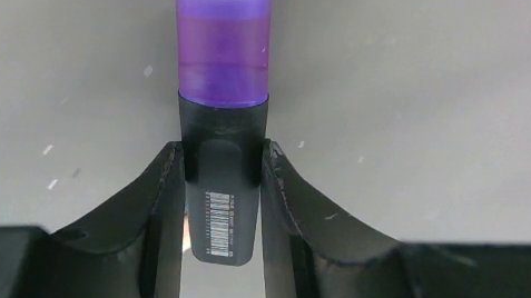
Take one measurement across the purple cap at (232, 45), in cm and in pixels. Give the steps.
Real span ≈ 2.5 cm
Edges: (178, 45), (268, 45)
Apparent span = 268 − 178 = 90 px
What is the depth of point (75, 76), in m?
0.168
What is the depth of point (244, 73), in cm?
11.7
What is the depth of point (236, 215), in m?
0.146
